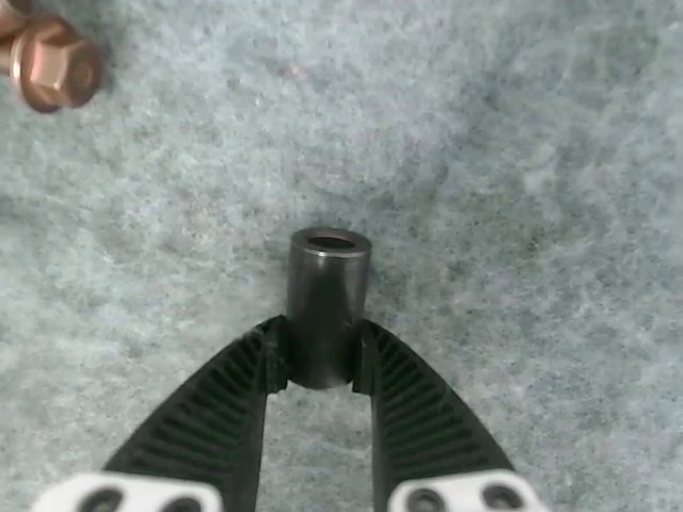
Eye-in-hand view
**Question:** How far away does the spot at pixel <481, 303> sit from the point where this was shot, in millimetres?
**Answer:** Around 127 mm.

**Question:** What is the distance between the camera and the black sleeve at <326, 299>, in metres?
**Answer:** I'd say 0.107 m.

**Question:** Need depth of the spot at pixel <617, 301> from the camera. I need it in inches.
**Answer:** About 5.0 in.

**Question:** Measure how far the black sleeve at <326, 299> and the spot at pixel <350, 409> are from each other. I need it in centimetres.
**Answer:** Somewhere around 4.2 cm.

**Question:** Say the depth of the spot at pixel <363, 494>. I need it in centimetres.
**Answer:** The camera is 13.8 cm from the spot at pixel <363, 494>.

